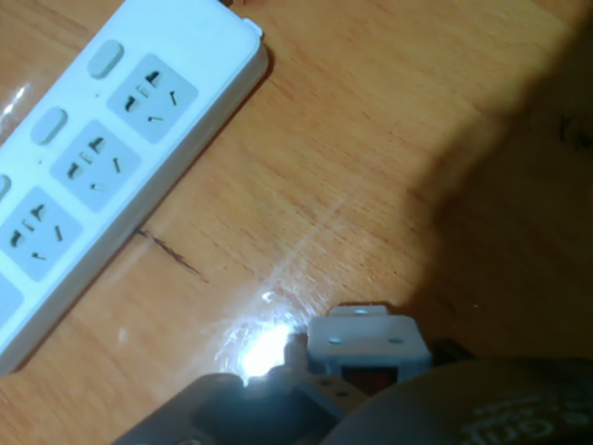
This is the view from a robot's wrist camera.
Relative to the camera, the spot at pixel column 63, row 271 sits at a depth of 26 cm.
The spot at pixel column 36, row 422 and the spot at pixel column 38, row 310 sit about 6 cm from each other.
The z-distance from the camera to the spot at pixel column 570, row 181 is 27 cm.
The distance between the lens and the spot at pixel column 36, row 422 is 28 cm.
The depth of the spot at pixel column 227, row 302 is 28 cm.
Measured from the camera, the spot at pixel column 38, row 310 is 26 cm away.
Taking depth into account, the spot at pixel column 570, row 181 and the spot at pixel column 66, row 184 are 24 cm apart.
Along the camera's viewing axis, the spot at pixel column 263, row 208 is 28 cm out.
